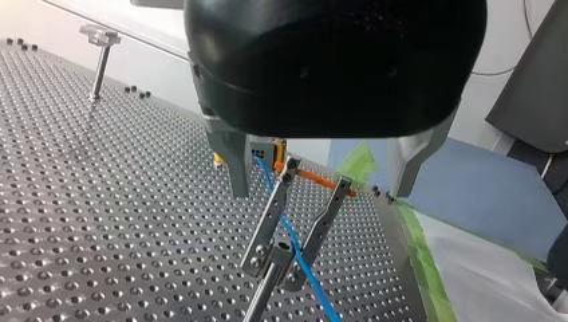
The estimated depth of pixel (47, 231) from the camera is 33.9 centimetres.
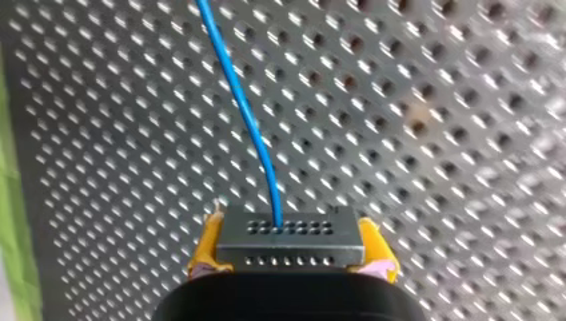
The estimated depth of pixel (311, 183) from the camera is 24.5 centimetres.
